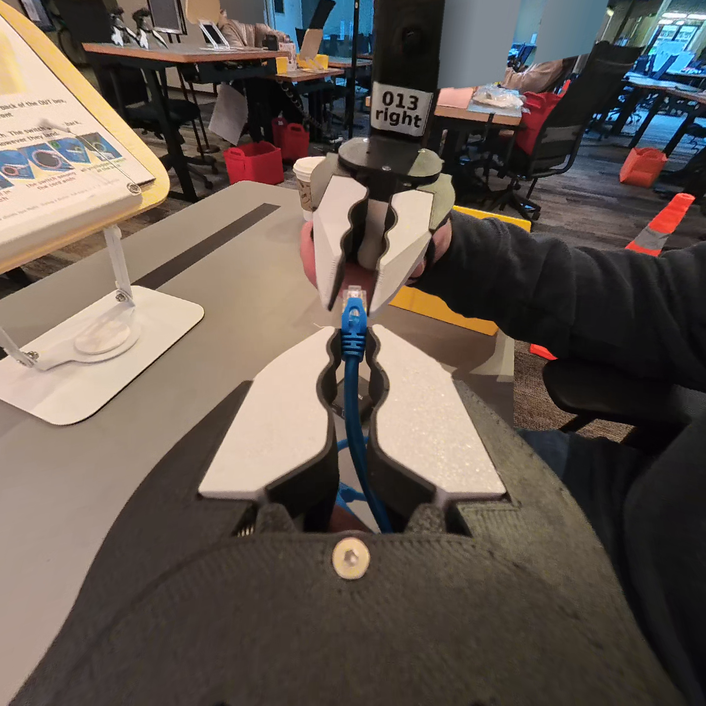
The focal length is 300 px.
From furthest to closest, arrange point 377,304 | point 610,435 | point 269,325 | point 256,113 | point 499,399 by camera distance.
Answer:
point 256,113, point 610,435, point 269,325, point 499,399, point 377,304

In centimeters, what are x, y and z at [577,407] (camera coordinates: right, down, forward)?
(22.6, 5.5, 29.8)

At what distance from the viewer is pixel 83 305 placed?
1.498 feet

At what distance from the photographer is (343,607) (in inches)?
1.72

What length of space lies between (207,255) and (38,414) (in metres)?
0.36

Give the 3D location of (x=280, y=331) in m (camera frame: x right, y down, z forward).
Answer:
(-0.108, -0.033, 0.442)

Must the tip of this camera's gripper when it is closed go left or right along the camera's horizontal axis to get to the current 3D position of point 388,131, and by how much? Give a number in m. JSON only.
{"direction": "right", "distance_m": 0.025}

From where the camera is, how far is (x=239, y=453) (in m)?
0.07

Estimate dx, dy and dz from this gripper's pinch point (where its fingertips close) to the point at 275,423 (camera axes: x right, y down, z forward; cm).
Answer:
(-2.1, 2.9, -6.4)

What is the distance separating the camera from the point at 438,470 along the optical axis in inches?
2.64

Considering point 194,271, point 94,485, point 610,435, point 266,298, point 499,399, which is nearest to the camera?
point 94,485

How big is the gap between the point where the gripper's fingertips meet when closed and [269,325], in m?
0.33

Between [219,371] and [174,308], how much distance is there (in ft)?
0.51

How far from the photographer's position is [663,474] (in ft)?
0.80

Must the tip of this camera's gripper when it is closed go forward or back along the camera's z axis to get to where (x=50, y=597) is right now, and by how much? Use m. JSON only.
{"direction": "forward", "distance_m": 0.086}

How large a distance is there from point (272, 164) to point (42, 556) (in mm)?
2972

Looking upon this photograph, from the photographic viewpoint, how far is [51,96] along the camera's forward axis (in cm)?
31.2

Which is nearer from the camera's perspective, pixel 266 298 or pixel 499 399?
pixel 499 399

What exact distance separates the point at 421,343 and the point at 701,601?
326mm

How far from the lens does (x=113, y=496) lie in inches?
10.99

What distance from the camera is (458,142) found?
241.6 centimetres

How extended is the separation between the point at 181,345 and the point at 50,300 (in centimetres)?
24.8

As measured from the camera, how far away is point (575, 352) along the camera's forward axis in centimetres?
32.9

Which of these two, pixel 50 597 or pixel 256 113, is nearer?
pixel 50 597

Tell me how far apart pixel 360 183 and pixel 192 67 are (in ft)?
8.29

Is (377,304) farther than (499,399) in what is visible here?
No

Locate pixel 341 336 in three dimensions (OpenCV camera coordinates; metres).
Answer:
(-0.005, -0.007, 0.131)
